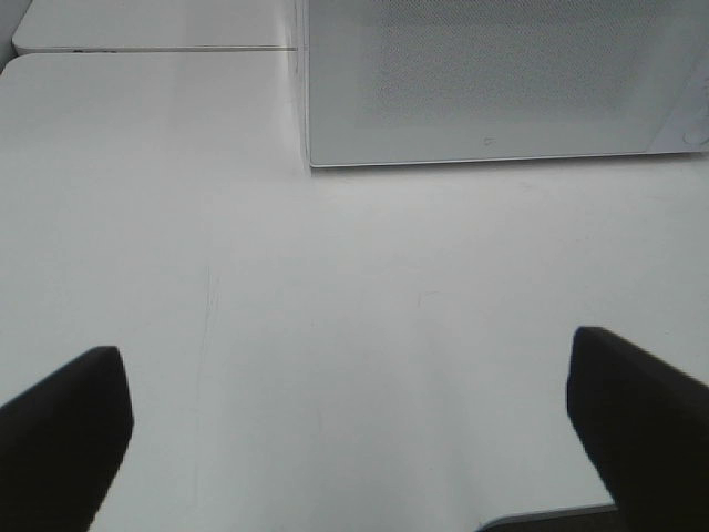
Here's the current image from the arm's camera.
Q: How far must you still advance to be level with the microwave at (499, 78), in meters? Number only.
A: 0.386
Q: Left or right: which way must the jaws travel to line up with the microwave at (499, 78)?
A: right
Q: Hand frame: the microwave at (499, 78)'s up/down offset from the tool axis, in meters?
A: up: 0.036
